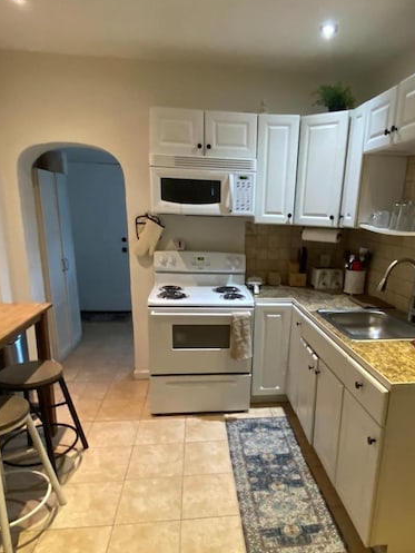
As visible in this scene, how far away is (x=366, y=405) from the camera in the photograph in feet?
5.09

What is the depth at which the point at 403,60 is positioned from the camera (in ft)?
8.55

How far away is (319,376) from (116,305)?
414 cm

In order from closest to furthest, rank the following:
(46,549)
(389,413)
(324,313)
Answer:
(389,413) → (46,549) → (324,313)

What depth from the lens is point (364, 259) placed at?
291 centimetres

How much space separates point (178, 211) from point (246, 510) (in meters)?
2.03

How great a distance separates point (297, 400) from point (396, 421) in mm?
1224

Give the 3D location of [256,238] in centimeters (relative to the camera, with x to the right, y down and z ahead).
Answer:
(44, -30, 334)

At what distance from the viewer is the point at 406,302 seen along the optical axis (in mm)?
2393

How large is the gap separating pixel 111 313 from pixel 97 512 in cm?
394

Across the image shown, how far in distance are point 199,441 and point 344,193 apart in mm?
1999

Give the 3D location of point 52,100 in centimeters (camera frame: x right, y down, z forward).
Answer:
(-114, -130, 321)

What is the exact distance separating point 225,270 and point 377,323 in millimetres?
1341

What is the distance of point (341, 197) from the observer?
8.95 feet

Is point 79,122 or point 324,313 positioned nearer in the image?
point 324,313

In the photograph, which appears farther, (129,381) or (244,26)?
(129,381)

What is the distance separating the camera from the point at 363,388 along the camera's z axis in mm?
1583

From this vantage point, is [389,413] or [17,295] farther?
[17,295]

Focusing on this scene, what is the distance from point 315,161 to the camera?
2847 mm

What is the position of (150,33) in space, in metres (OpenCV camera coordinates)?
(-0.34, -1.53, 2.70)

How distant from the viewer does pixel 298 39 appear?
2610 millimetres

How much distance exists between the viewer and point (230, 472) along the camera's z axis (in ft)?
7.24

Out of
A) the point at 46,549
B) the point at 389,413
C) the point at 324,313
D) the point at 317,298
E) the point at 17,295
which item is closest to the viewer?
the point at 389,413
